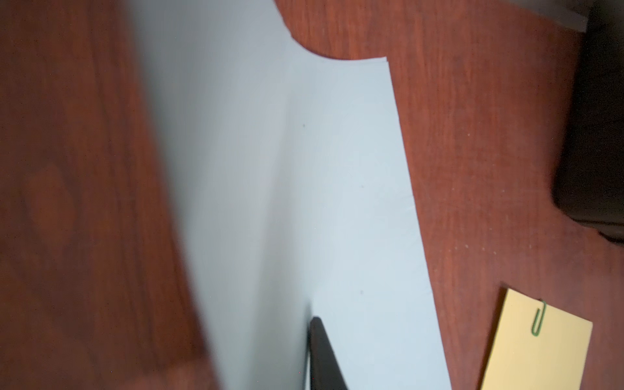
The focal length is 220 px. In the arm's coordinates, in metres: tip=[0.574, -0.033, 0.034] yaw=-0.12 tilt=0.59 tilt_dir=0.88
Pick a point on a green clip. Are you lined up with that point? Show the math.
Green clip: at (536, 332)
Where the gripper would land: (296, 308)
Error right in the picture ≈ 0.209 m
Error up in the picture ≈ -0.050 m
Picture right, in the arm's axes = (cos(yaw), sin(yaw)) = (cos(-0.12), sin(-0.12)) = (0.993, -0.120)
Picture up, in the arm's axes = (-sin(yaw), cos(yaw)) = (0.120, 0.993)
Move = error right × picture right + error up × picture up = 0.209 × (0.993, -0.120) + (-0.050) × (0.120, 0.993) = (0.202, -0.075) m
Goal = tip + move = (0.574, -0.033) + (0.202, -0.075) = (0.776, -0.108) m
Distance to move = √(0.202² + (-0.075)²) = 0.215 m
Lined up (within 0.02 m)? 0.215 ≥ 0.02, so no
